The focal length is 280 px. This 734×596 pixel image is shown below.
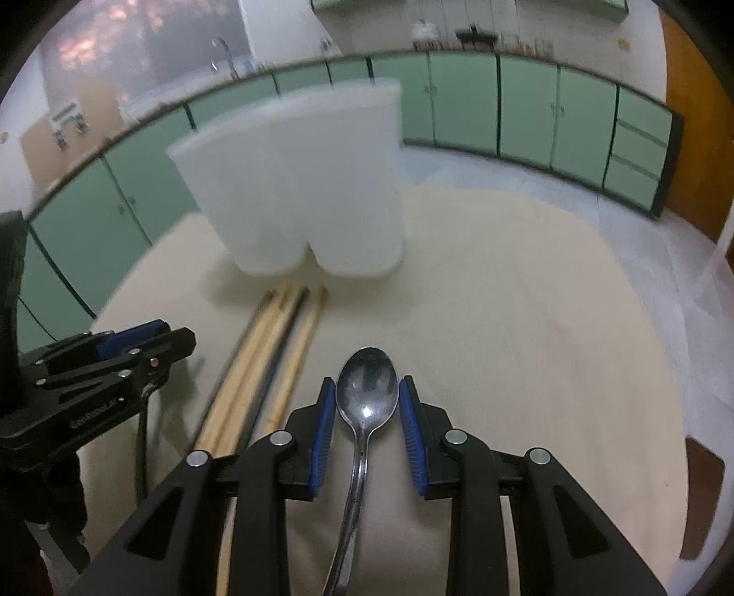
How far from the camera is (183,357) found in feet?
0.51

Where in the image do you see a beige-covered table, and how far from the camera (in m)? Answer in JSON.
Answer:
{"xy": [504, 284], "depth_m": 0.180}

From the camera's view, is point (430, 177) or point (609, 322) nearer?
point (609, 322)

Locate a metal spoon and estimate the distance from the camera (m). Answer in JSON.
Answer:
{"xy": [367, 399], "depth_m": 0.126}

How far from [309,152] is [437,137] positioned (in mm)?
2023

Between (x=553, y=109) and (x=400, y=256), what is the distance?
1.75 metres

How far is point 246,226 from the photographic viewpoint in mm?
174

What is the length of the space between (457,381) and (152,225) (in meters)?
1.37

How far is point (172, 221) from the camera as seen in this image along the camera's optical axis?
103.5 cm

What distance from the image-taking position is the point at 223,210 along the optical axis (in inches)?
6.38

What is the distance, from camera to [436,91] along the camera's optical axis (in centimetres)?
140.0

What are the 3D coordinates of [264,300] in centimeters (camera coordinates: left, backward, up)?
(7.8, -20.3, 0.9)

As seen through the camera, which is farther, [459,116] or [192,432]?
[459,116]

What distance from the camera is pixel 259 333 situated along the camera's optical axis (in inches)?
7.16

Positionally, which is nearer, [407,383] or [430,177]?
[407,383]

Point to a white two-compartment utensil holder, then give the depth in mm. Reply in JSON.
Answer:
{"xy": [312, 183], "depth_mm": 141}

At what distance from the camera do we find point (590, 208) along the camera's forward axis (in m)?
1.10

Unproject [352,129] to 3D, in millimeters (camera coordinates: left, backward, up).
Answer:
(7, -110, 85)

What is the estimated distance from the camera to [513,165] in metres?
1.48

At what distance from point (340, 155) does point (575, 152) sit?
1.83 m
